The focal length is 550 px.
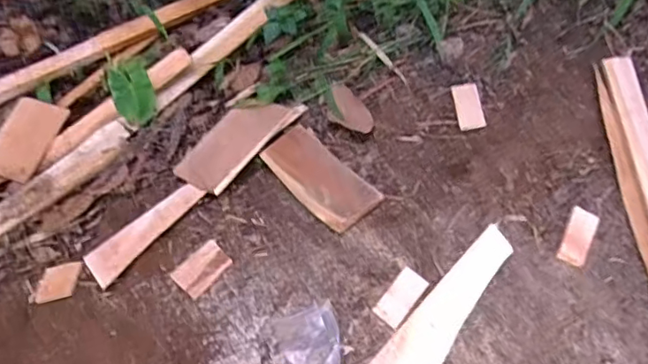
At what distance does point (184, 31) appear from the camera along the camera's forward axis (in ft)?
3.752

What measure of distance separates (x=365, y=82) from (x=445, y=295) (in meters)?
0.438

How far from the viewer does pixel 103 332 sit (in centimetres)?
70.3

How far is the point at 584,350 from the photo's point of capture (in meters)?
0.700

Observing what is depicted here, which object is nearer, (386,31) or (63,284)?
(63,284)

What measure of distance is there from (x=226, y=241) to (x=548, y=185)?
448 mm

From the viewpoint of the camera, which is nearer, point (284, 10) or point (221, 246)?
point (221, 246)

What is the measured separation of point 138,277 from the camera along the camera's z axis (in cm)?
74.0

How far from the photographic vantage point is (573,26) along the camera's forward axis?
0.820 meters

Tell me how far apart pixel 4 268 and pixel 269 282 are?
0.439 metres

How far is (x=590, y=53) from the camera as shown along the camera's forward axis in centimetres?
79.2

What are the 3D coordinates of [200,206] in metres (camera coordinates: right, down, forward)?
(-0.179, 0.036, 0.796)

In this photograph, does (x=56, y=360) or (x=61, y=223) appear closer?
(x=56, y=360)

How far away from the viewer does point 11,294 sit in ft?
2.639

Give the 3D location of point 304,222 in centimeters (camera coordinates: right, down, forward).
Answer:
(-2.7, 5.6, 76.1)

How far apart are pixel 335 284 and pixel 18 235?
1.754 ft

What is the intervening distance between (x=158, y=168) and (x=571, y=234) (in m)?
0.628

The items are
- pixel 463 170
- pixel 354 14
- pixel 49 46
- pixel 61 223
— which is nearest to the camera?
pixel 463 170

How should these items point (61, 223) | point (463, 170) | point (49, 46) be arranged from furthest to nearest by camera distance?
point (49, 46) → point (61, 223) → point (463, 170)

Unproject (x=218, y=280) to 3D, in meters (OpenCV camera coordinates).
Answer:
(-0.138, 0.128, 0.722)

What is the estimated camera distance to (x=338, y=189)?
2.540ft

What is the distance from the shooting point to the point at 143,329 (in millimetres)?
695

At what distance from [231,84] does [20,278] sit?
47.7 centimetres
